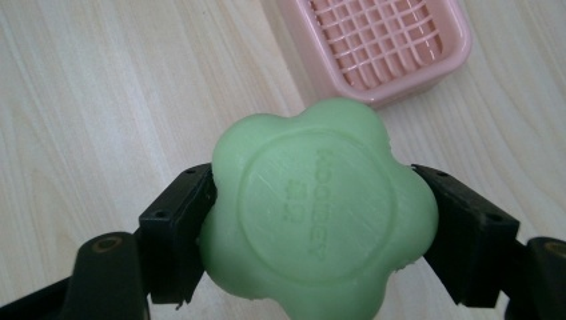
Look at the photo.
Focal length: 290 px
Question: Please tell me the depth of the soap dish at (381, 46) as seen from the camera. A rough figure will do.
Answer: That's 18 cm.

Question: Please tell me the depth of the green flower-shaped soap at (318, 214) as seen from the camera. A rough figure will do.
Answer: That's 7 cm.

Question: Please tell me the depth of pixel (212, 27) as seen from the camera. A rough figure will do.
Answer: That's 19 cm.

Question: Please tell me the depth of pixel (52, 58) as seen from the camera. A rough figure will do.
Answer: That's 19 cm.

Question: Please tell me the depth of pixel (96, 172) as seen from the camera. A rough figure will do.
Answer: That's 18 cm.

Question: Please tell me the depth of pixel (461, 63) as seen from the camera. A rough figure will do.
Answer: That's 16 cm.

